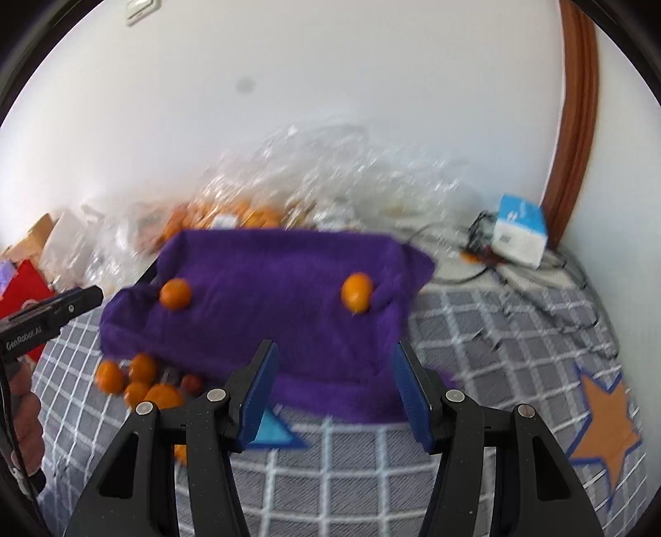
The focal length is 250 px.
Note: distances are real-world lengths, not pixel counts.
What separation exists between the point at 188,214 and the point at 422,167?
39.9 centimetres

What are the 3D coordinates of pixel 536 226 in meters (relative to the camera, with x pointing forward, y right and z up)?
(0.294, 0.306, 0.083)

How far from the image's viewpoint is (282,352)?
0.231 meters

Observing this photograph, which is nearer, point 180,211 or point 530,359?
point 530,359

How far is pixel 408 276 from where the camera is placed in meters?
0.283

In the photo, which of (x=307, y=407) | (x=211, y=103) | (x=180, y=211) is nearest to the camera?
(x=307, y=407)

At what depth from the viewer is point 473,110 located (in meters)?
0.313

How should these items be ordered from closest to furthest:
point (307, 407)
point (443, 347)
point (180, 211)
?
point (307, 407)
point (443, 347)
point (180, 211)

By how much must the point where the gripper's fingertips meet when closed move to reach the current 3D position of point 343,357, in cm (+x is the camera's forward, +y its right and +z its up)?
(9.4, 0.5, -3.3)

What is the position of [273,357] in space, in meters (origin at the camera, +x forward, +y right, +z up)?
(0.099, -0.026, -0.031)

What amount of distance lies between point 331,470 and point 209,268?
0.294 meters

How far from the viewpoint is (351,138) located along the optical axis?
360 mm

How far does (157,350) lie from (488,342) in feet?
1.078

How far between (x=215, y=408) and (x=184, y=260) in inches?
13.47

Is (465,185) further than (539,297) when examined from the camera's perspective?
Yes

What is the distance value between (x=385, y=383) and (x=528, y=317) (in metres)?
0.215

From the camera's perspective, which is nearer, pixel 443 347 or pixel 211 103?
pixel 443 347

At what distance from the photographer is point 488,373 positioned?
0.196 m

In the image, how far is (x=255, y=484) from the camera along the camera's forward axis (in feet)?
0.468

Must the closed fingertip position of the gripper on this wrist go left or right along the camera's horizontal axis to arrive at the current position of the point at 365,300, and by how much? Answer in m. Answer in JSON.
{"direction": "right", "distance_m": 0.028}

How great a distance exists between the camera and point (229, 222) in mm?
365

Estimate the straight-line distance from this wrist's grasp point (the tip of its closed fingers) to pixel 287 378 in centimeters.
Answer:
7.1

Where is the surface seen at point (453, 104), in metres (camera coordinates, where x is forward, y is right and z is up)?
(0.314, 0.194, 0.292)

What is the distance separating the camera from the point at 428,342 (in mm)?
235

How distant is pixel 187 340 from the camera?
9.41 inches

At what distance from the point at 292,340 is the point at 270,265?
4.86 inches

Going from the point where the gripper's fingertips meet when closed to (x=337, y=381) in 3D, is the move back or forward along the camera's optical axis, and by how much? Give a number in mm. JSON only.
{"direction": "forward", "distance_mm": 78}
